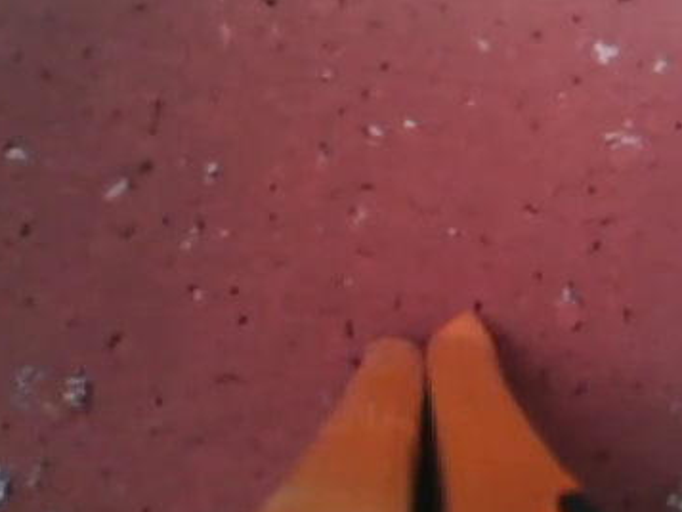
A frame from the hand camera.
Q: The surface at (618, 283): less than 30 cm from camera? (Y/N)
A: Y
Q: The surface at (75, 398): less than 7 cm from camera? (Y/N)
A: N
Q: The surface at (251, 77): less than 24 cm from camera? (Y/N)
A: Y
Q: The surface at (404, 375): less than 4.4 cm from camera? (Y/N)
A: N
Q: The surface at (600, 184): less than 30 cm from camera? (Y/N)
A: Y
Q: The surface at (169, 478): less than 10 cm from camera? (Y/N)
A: N
